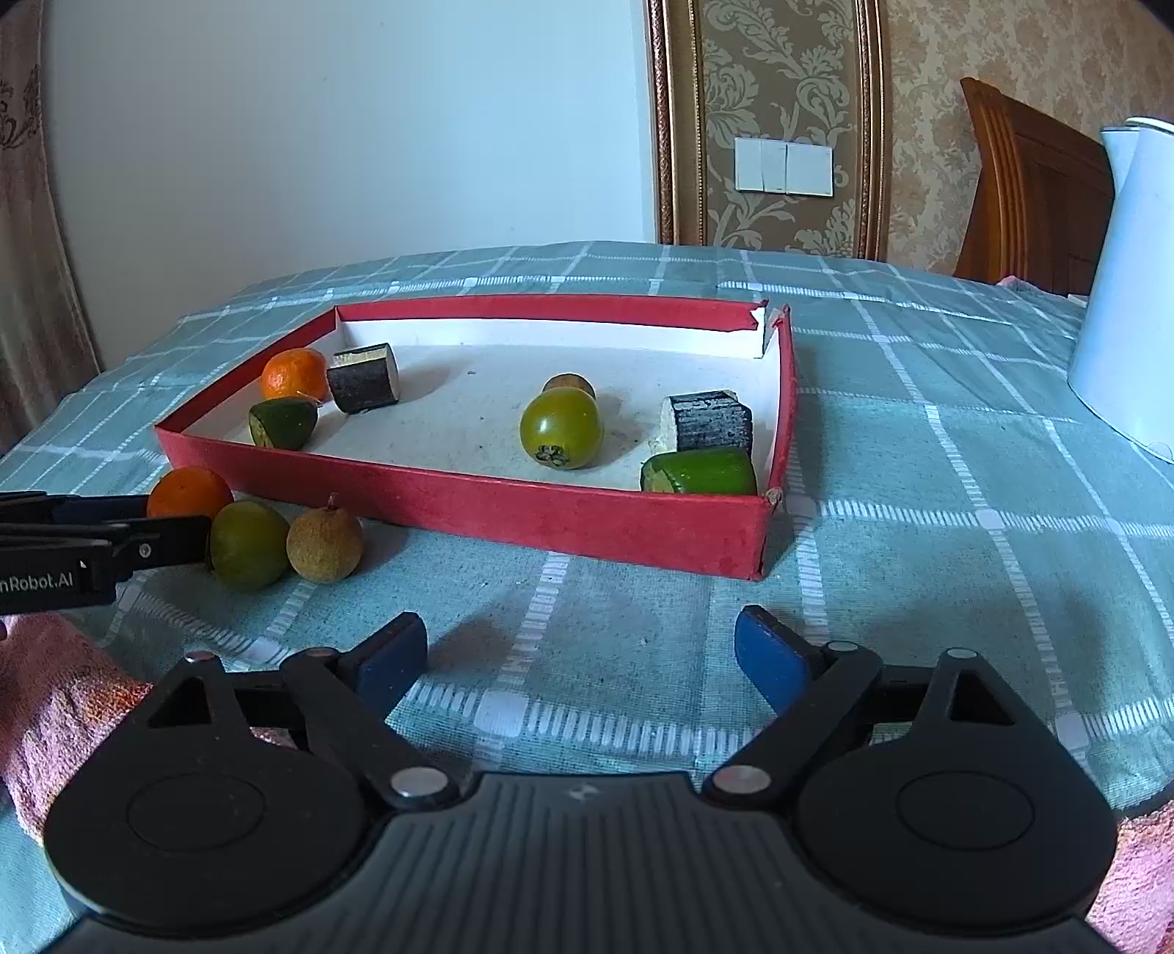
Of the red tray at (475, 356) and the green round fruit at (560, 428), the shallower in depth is the green round fruit.
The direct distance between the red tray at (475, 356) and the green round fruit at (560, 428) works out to 14.8 centimeters.
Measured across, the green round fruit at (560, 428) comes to 3.4 centimeters.
